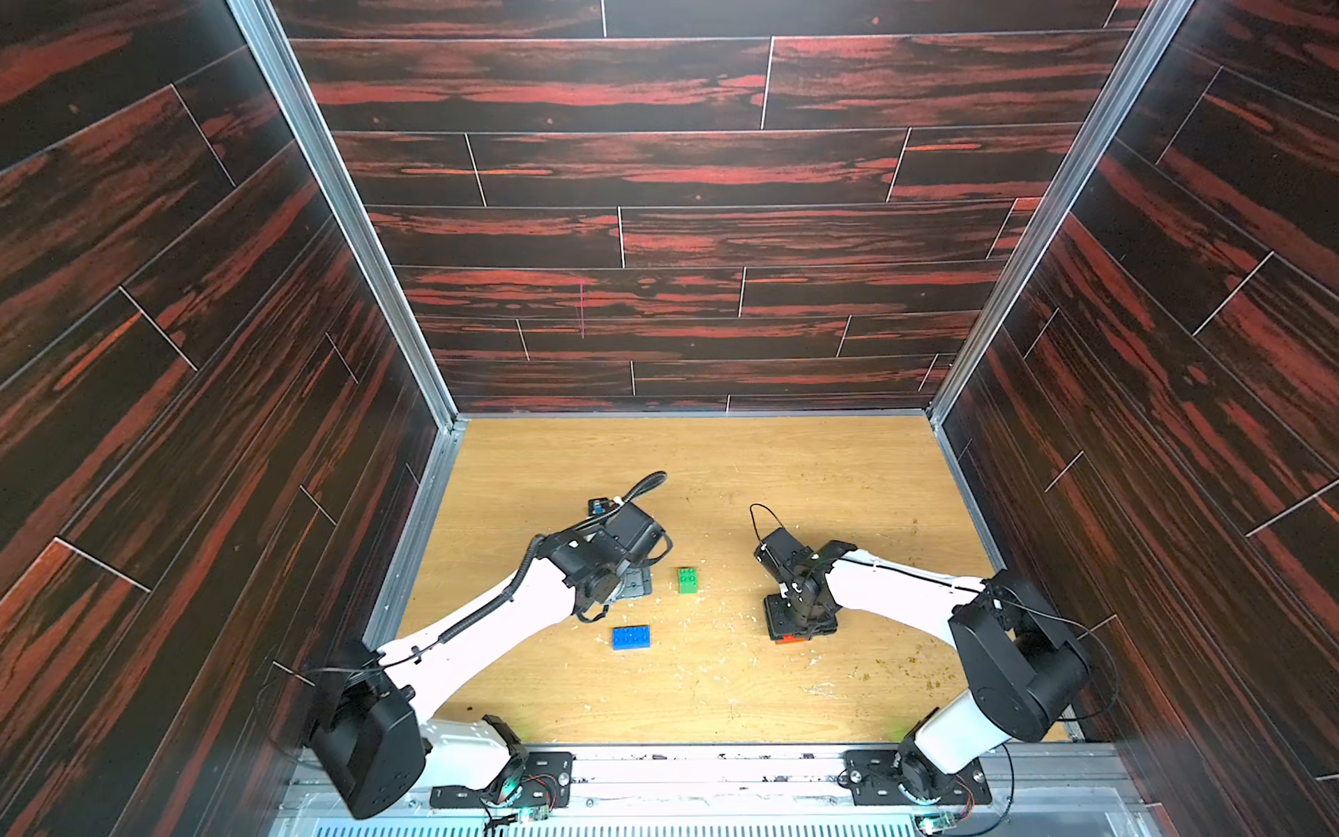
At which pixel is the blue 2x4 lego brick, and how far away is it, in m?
(634, 637), 0.869 m
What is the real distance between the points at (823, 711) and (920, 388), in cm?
78.2
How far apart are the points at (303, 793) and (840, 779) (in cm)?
78.1
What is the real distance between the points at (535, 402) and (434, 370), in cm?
23.3
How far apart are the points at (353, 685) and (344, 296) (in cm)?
71.9
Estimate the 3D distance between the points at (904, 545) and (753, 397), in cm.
46.4
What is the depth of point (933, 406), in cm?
123.0
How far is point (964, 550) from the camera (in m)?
1.00
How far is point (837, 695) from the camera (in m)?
0.83
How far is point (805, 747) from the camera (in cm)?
79.8
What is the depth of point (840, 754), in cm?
78.8
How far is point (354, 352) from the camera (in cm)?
90.6
